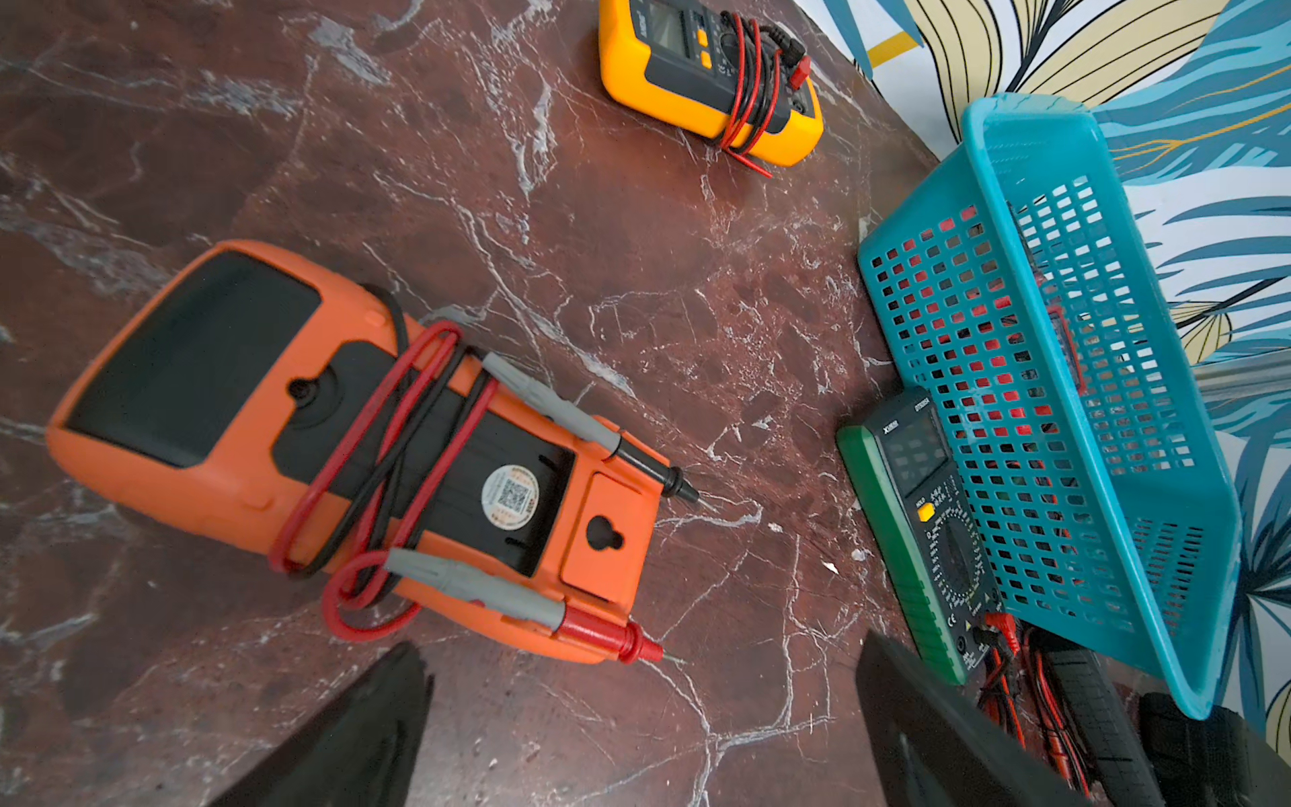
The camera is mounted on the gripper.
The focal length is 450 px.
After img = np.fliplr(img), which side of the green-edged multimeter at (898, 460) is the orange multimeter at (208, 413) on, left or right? right
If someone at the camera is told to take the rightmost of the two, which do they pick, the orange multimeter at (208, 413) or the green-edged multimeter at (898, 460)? the green-edged multimeter
